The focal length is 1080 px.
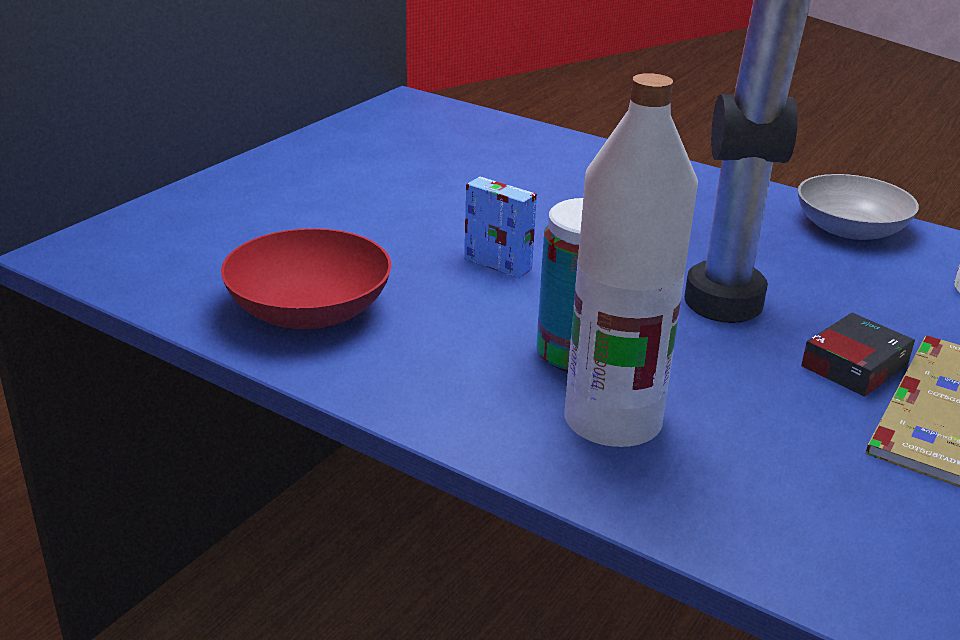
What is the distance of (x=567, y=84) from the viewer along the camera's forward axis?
3.62m

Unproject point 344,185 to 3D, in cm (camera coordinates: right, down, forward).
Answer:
(-17.4, -17.2, 137.9)

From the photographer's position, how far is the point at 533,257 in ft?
4.02

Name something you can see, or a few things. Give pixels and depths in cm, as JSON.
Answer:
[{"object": "bottle", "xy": [630, 273], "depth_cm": 84.2}, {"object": "bowl", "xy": [856, 205], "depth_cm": 135.0}]

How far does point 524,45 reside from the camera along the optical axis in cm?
366.1

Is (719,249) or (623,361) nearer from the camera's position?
(623,361)

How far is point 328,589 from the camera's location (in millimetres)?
1604

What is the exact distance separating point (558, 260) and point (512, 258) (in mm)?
209

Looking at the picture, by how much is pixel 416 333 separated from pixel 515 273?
0.523 feet

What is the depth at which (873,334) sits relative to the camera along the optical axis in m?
1.04

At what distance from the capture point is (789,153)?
3.364 ft

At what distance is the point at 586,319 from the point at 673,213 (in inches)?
4.69

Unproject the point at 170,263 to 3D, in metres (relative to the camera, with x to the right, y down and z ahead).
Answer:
(-0.341, -0.062, 1.186)

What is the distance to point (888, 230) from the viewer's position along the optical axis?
124.9 cm

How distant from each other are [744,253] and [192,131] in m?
0.71

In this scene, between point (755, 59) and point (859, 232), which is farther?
point (859, 232)

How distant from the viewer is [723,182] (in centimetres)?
106.5

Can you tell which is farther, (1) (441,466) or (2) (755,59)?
(2) (755,59)
